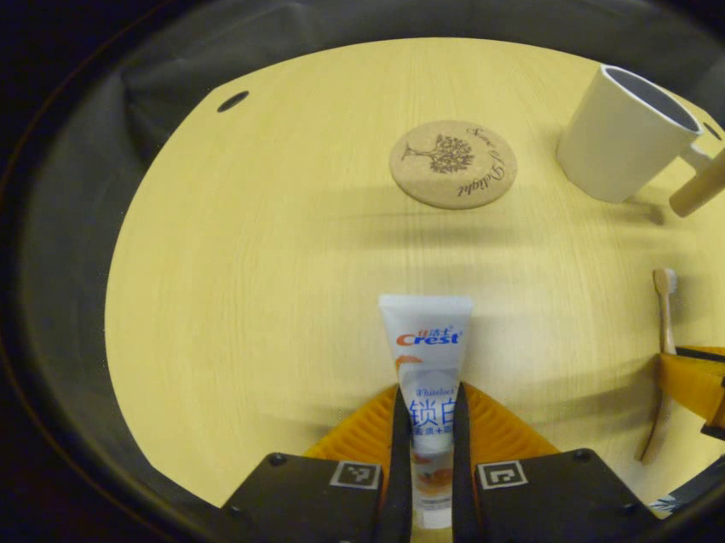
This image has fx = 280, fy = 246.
Between the wooden table at column 261, row 261 and the spot at column 557, row 288, the distance is 19.1 centimetres.
Between the spot at column 605, row 421 and the round cork coaster at column 453, row 163, the distance is 22.4 centimetres.
Between the spot at column 228, row 305 and the cup at column 624, row 134, the distance is 27.8 centimetres.
Between the spot at column 508, row 175 and the spot at column 623, row 411, the distance is 20.3 centimetres.
Between the spot at column 256, row 102 and the spot at column 555, row 168, the distance is 32.9 centimetres.
Comparing how far the spot at column 557, row 288 and the spot at column 228, row 305 are from the camera, the farther is the spot at column 228, row 305.
Comparing the round cork coaster at column 453, row 163 and the cup at column 624, row 134, the smaller distance from the camera belongs to the cup.
